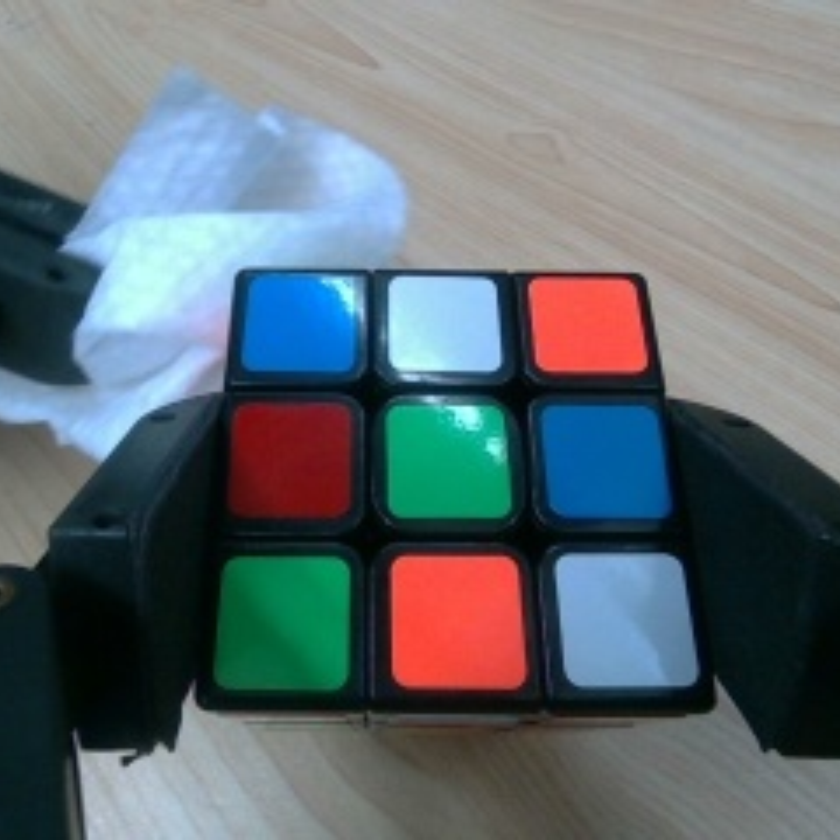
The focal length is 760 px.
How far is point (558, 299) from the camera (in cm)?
9.0
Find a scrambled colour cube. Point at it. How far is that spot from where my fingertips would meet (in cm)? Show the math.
Where the fingertips would meet: at (422, 464), depth ~ 11.2 cm
Scrambled colour cube: at (446, 481), depth ~ 8.0 cm
Ahead = object depth - fingertip depth = 8.0 - 11.2 = -3.2 cm
Right of the fingertips ~ 0.0 cm
Down from the fingertips ~ 0.0 cm
Total distance = sqrt(ahead**2 + right**2 + down**2) = sqrt((-3.2)**2 + 0.0**2 + 0.0**2) = 3.2 cm
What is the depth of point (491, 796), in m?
0.144
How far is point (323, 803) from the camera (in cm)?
14.8
